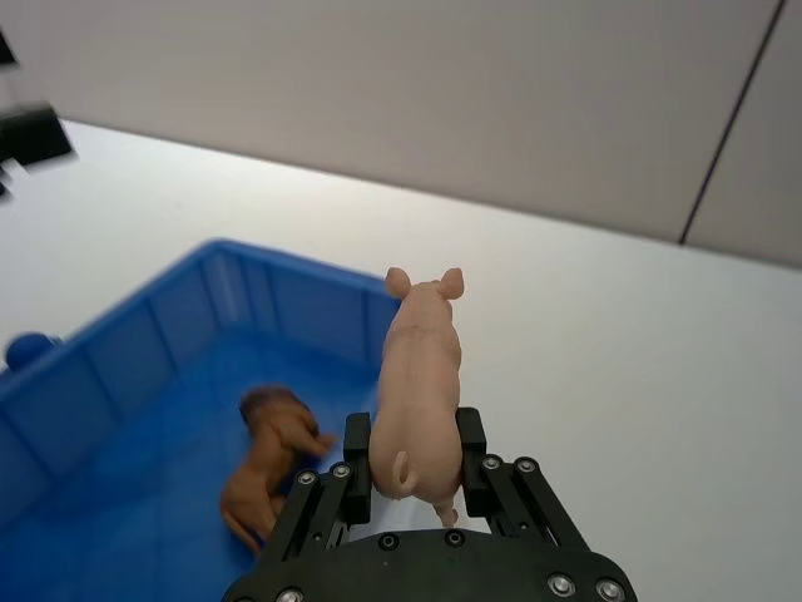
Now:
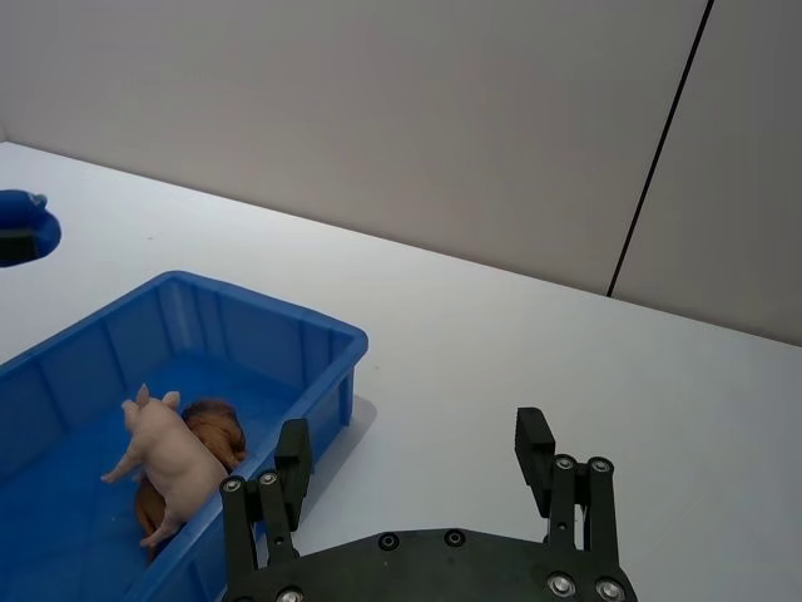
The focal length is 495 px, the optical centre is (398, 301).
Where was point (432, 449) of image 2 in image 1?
[514, 424]
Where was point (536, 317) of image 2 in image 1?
[605, 272]
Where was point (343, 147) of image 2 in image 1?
[380, 92]
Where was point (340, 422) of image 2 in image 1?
hidden
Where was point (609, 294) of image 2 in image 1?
[682, 240]
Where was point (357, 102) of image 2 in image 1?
[395, 39]
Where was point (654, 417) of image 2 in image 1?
[753, 378]
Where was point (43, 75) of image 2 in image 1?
[45, 31]
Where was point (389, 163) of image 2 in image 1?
[431, 108]
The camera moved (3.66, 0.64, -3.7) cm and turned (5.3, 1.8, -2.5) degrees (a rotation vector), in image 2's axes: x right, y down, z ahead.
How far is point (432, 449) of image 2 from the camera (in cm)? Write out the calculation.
Match in image 1: (514, 424)
Lens distortion: small
Without the rotation = (514, 424) rotated by (-5.3, -1.8, 2.5) degrees = (494, 478)
Shift in x = 494 - 432 = 62 px
Pixels from centre = 494 - 398 = 96 px
Depth = (focal length × move right - pixels from centre × move ahead) / shift = (495 × 3.66 - 96 × (-3.7)) / 62 = (1811.7 - (-355.2)) / 62 = 2166.9 / 62 = 35.0 cm
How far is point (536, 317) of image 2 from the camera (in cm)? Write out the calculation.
Match in image 1: (605, 272)
Lens distortion: small
Without the rotation = (605, 272) rotated by (-5.3, -1.8, 2.5) degrees = (587, 326)
Shift in x = 587 - 536 = 51 px
Pixels from centre = 587 - 398 = 189 px
Depth = (focal length × move right - pixels from centre × move ahead) / shift = (495 × 3.66 - 189 × (-3.7)) / 51 = (1811.7 - (-699.3)) / 51 = 2511 / 51 = 49.2 cm
